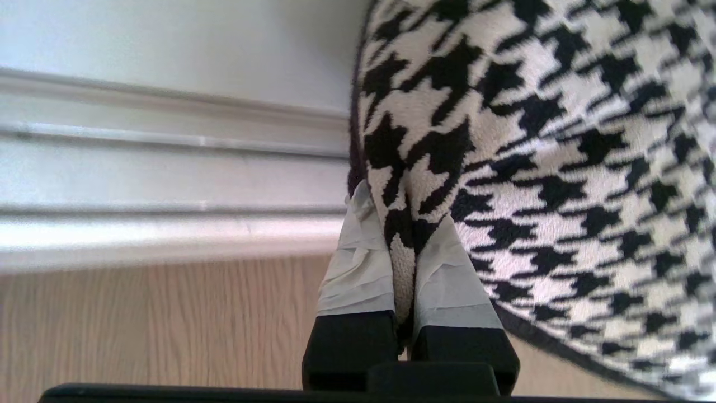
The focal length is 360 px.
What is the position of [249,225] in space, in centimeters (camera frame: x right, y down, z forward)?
(-7.7, 1.3, 26.0)

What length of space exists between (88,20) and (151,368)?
261mm

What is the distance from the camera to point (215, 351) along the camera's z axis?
32.7 cm

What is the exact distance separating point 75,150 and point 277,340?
0.772ft

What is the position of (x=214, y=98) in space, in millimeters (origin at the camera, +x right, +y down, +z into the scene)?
(-94, -71, 239)

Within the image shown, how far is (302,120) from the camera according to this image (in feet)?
0.89

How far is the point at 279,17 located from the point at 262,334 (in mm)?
273

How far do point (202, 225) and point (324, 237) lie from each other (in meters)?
0.09

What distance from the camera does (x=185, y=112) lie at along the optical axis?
0.760ft

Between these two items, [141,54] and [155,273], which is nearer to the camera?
[141,54]

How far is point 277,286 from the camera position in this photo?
350 mm

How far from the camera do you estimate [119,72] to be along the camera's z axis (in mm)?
212

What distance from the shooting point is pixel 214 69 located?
0.777 ft

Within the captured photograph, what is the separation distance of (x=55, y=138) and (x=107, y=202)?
43mm

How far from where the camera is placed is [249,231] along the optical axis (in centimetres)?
26.1

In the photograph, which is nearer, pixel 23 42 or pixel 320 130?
pixel 23 42

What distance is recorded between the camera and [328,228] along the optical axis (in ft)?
0.95

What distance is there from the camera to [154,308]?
299 mm

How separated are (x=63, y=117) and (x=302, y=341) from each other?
0.878ft

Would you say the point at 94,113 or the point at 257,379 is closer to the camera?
the point at 94,113

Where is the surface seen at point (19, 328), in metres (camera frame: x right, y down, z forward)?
(-0.241, 0.086, 0.259)
